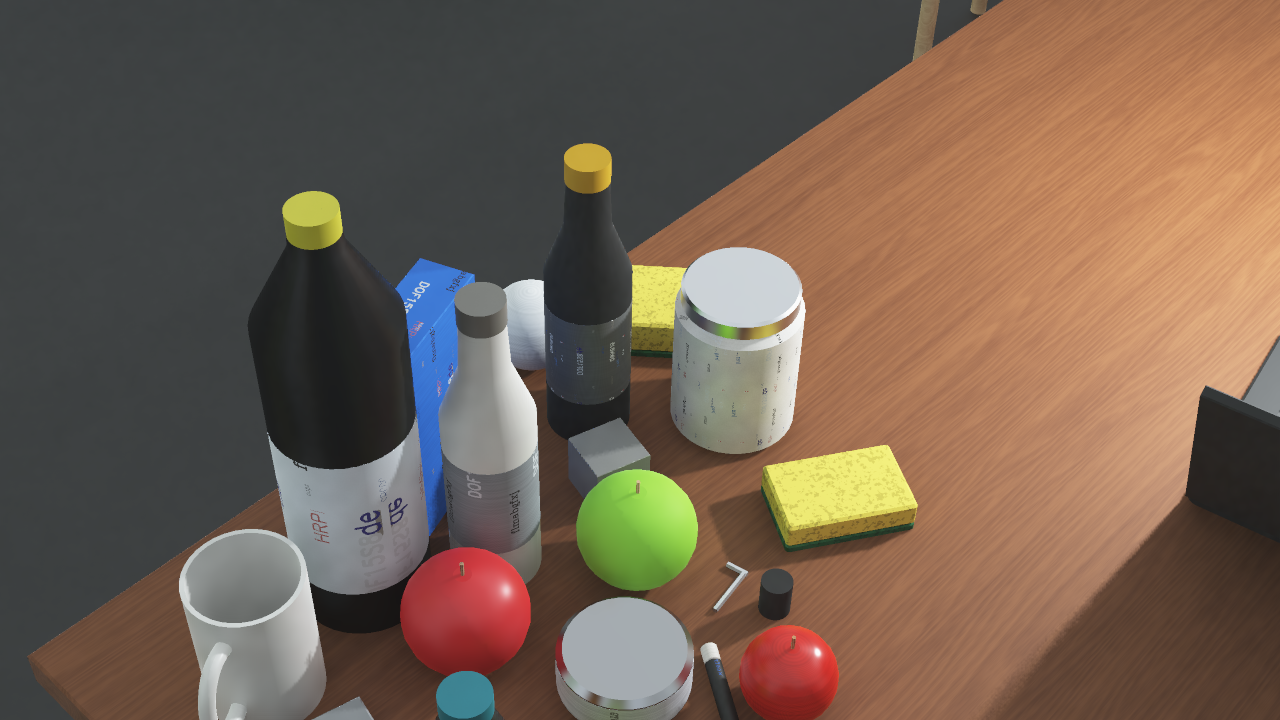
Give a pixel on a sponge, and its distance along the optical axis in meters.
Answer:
(838, 498), 1.131 meters

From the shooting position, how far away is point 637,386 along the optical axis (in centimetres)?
124.1

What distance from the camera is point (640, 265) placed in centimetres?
134.0

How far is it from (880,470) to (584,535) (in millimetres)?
218

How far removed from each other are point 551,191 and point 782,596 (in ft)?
5.553

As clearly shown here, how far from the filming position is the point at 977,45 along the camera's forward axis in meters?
1.578

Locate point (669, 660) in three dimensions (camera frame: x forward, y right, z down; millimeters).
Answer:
(1021, 18, 182)

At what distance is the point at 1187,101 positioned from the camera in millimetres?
1519

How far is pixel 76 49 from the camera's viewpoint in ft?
9.708

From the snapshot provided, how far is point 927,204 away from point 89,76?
6.383 ft

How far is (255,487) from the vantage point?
2225mm

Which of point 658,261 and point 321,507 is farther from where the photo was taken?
point 658,261

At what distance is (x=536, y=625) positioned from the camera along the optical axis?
108.1 cm

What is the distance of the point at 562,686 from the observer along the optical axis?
3.350ft

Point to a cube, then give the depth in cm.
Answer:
(604, 454), 113.5 cm

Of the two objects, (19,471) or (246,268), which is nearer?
(19,471)

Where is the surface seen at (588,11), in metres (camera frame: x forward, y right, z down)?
(3.080, -0.094, -0.639)

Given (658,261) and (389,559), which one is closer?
(389,559)

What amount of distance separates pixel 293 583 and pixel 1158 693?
54.0 cm
